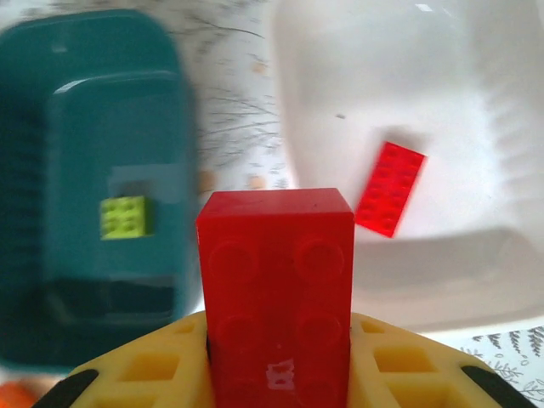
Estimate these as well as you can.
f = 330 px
If I'm facing the camera, should I look to my left or right of the skewed red lego at (x=382, y=204) to find the lime-green brick at (x=125, y=216)?
right

Would pushing the lime-green brick at (x=125, y=216) to the right, as seen from the camera, move it toward the skewed red lego at (x=382, y=204)?
yes

